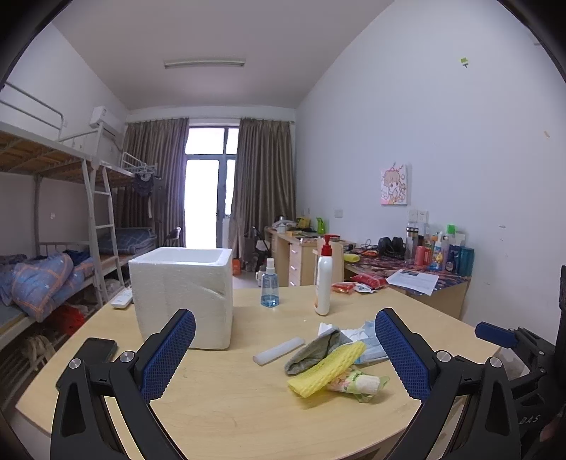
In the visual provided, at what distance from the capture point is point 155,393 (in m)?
0.061

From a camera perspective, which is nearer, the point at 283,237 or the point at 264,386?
the point at 264,386

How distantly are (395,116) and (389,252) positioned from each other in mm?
1066

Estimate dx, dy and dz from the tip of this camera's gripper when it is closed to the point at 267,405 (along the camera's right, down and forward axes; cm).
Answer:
(-2.2, 17.4, 10.0)

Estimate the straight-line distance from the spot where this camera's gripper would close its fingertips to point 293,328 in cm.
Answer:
35.0

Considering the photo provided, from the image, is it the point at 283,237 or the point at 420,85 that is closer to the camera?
the point at 420,85

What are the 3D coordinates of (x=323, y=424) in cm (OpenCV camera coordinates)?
(4.7, 21.6, 19.5)

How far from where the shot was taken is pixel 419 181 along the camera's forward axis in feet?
3.930

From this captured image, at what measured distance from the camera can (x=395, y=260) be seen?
1183 millimetres

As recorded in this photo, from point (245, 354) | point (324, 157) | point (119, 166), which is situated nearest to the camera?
point (245, 354)

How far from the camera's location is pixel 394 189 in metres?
1.448

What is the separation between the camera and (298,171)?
368.2 cm

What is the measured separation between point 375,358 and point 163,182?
12.586 feet

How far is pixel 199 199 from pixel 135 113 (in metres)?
2.357

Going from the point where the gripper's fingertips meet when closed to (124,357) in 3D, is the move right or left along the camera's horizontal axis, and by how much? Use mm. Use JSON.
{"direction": "left", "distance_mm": 64}

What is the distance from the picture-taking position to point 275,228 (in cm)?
305.0

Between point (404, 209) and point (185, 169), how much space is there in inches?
137.42

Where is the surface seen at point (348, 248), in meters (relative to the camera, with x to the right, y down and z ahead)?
(0.448, 0.019, 1.489)

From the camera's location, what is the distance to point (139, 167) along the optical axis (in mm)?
2339

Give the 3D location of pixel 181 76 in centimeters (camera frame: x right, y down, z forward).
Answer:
(-157.7, -259.1, 227.9)

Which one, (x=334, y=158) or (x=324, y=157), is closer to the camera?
(x=334, y=158)

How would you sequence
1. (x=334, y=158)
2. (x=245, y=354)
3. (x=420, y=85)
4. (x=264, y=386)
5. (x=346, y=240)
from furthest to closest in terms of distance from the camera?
(x=334, y=158) > (x=346, y=240) > (x=420, y=85) > (x=245, y=354) > (x=264, y=386)

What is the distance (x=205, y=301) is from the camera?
329mm

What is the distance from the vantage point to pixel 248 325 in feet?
1.484

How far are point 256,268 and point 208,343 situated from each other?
310.1cm

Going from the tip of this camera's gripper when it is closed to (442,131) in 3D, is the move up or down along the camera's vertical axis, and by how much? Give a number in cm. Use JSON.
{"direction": "up", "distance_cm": 73.8}

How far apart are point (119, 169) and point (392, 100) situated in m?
2.779
